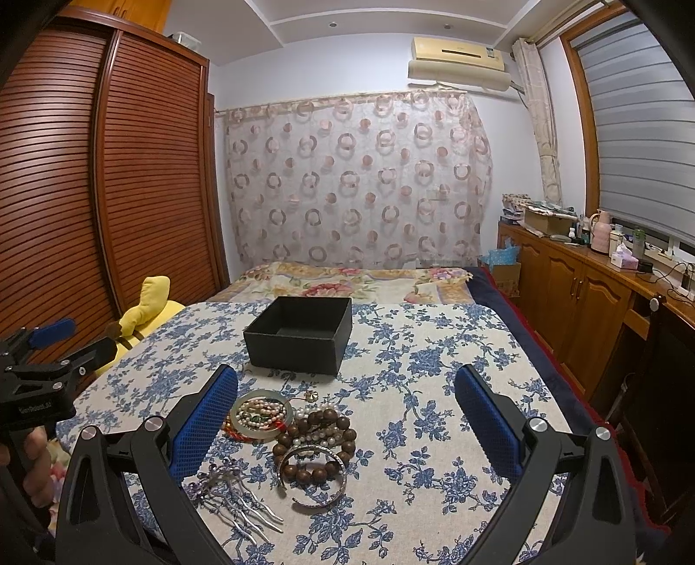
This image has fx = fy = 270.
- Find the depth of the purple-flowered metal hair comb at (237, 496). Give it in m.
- Close to 0.17m.
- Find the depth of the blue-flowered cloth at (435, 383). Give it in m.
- Close to 0.31m.
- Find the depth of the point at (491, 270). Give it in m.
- Close to 1.69m.
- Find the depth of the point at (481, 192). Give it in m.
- Close to 1.93m.
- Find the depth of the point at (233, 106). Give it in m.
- Close to 1.89m.
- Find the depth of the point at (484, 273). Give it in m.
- Close to 1.43m.
